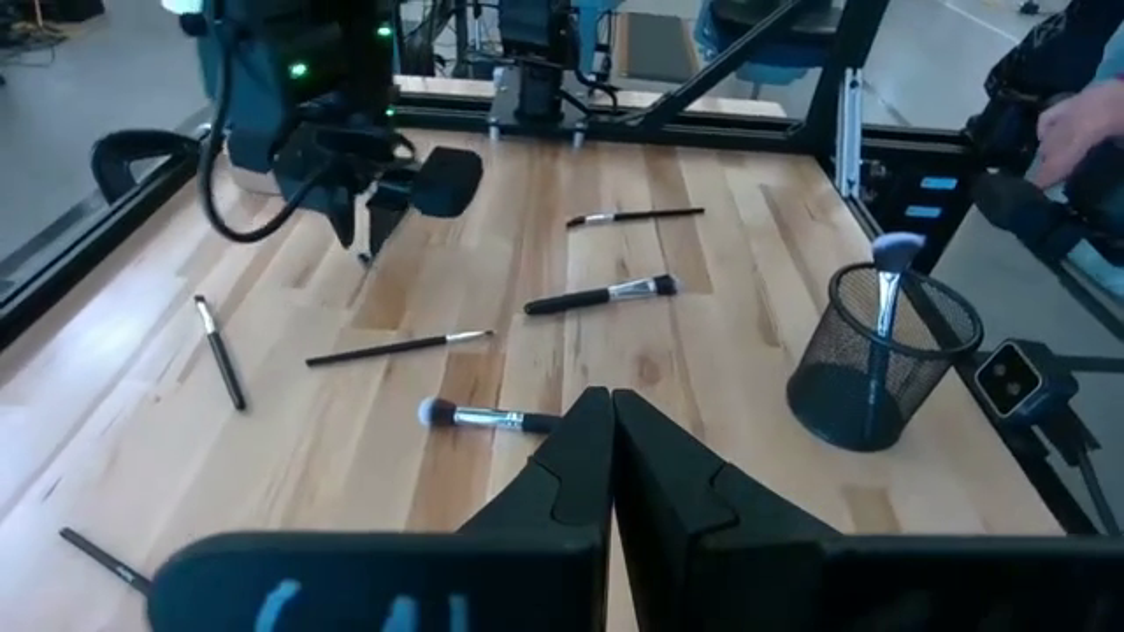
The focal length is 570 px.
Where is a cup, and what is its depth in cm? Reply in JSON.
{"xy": [873, 359], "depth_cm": 34.2}
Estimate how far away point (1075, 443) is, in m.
0.366
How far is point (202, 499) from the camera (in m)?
0.334
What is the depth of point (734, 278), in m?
0.528
